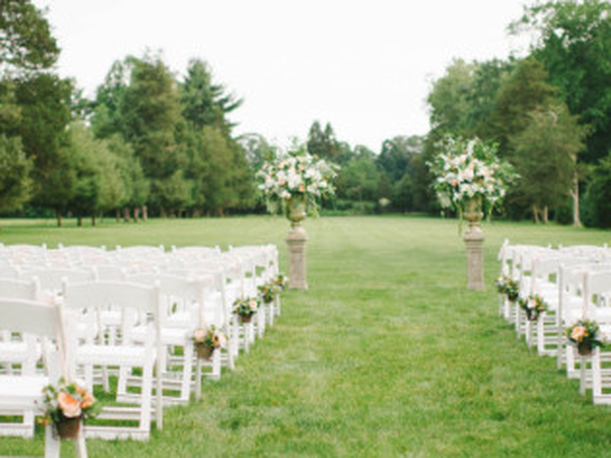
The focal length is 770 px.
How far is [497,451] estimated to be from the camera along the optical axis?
552 cm

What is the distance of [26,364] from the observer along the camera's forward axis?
19.6 feet

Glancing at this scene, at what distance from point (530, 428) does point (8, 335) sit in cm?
519

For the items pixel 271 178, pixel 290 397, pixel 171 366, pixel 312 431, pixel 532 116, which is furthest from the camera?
pixel 532 116

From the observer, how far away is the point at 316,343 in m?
10.4

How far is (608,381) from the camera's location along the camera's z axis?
7596 millimetres

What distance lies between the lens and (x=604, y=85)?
62901 mm

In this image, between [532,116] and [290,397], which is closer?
[290,397]

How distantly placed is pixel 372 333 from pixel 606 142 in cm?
5961

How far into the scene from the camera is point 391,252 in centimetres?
2868

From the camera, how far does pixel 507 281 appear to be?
11301 mm

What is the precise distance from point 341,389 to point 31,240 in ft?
100

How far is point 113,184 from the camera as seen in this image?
58.8m

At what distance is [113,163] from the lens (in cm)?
5997

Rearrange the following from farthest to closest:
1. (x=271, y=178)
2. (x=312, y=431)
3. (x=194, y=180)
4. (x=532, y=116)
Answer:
(x=194, y=180) → (x=532, y=116) → (x=271, y=178) → (x=312, y=431)

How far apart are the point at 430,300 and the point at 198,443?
9418 mm

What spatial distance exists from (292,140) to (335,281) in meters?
3.86

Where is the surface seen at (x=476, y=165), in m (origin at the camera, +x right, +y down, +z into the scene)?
(3.69, -1.36, 16.44)

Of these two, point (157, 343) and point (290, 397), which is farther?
point (290, 397)

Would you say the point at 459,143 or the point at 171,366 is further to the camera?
the point at 459,143

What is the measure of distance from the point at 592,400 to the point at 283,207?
34.5 ft

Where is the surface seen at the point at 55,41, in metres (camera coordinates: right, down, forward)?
(-14.77, -11.06, 46.27)

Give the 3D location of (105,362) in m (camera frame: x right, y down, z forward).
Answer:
(-1.53, 1.03, 5.91)
